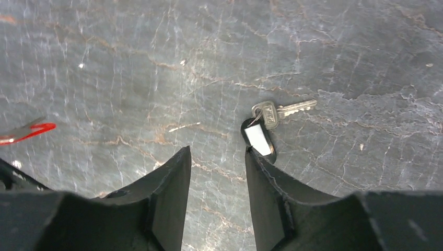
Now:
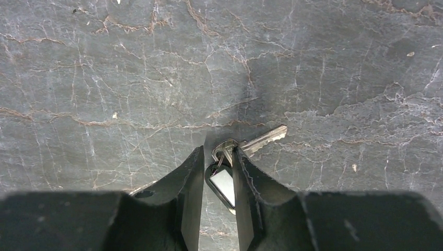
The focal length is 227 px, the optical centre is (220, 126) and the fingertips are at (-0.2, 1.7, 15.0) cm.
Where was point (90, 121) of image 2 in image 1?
[161, 62]
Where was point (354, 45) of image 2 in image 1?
[387, 48]
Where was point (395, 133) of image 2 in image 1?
[400, 126]
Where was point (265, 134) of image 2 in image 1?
[298, 103]
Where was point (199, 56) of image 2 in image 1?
[264, 30]
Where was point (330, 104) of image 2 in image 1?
[355, 91]
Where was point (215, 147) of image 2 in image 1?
[256, 105]
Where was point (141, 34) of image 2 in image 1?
[223, 2]
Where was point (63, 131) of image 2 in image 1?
[137, 66]
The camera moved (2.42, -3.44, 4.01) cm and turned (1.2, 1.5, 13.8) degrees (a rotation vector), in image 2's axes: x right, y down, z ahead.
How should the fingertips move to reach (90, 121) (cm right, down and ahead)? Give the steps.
In image 1: (161, 62)
Lens distortion: small
Without the rotation = (161, 62) rotated by (-1.2, -1.5, -13.8) degrees = (142, 83)
Shift in x = 142 - 90 = 52 px
Pixels from centre = 142 - 220 = -78 px
Depth = (focal length · move right - pixels from centre · move ahead) / shift = (227 · 2.42 - (-78) · 4.01) / 52 = (549.34 - (-312.78)) / 52 = 862.12 / 52 = 16.6 cm
Right of the camera = (x - centre x) · depth / focal length = (90 - 220) · 16.6 / 227 = -9.5 cm
Down from the camera = (y - centre y) · depth / focal length = (121 - 126) · 16.6 / 227 = -0.4 cm
From the fingertips = (right, down, depth) - fingertips = (-9.5, -0.4, 16.6) - (-0.2, 1.7, 15.0) = (-9.3, -2.1, 1.6) cm
Is that point where the fingertips would close? no
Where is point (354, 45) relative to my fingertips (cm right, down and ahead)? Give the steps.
In image 1: (387, 48)
Lens distortion: small
Without the rotation = (387, 48) rotated by (-1.2, -1.5, -13.8) degrees = (355, 19)
Shift in y = 19 - 45 = -26 px
Pixels from centre = 19 - 126 = -107 px
Depth = (focal length · move down - pixels from centre · move ahead) / shift = (227 · (-3.44) - (-107) · 4.01) / (-26) = (-780.88 - (-429.07)) / (-26) = -351.81 / (-26) = 13.5 cm
Right of the camera ≈ 8.1 cm
Down from the camera ≈ -4.9 cm
From the fingertips = (right, down, depth) - fingertips = (8.1, -4.9, 13.5) - (-0.2, 1.7, 15.0) = (8.3, -6.6, -1.5) cm
Is that point where the fingertips would close? no
